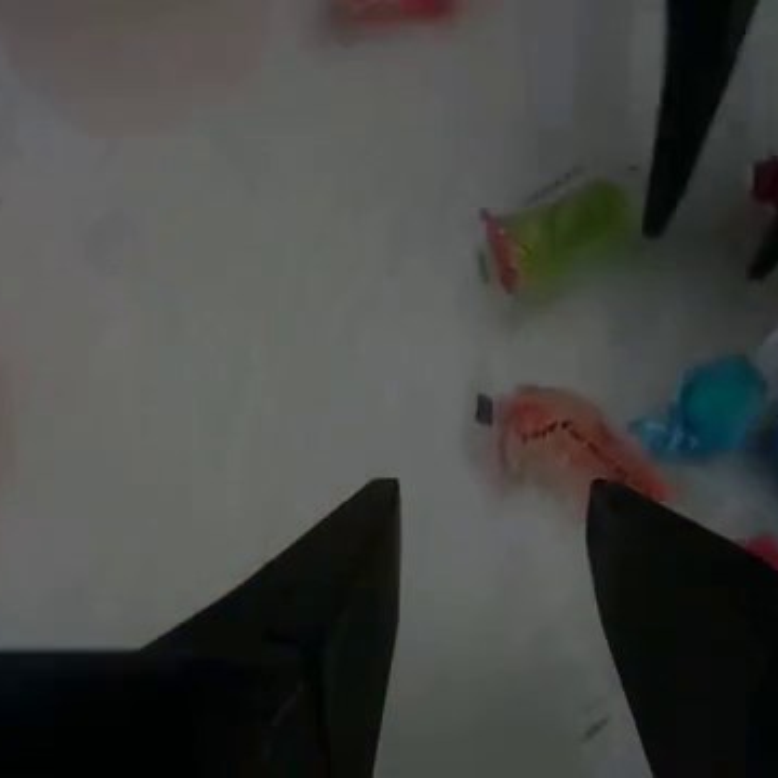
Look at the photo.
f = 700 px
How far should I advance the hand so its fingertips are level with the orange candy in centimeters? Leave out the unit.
7.3
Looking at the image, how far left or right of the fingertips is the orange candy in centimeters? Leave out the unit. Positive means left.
-2.3
